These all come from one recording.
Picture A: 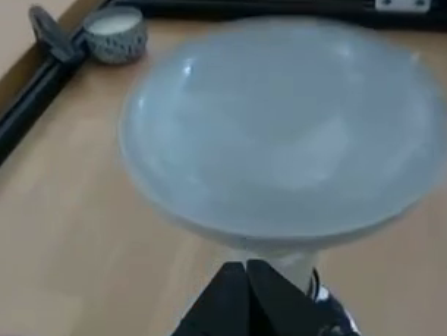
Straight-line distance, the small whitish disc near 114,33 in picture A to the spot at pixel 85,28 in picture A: thirty-five millimetres.
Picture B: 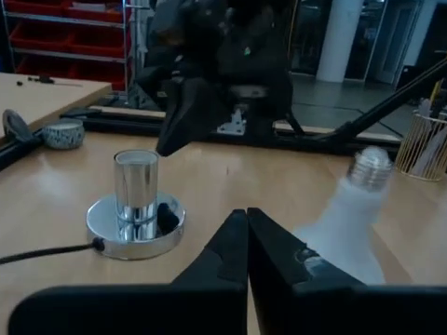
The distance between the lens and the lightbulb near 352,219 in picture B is two hundred sixteen millimetres.
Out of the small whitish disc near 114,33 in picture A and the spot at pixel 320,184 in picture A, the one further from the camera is the small whitish disc near 114,33 in picture A.
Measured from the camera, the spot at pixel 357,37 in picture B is five thousand thirty-one millimetres away.
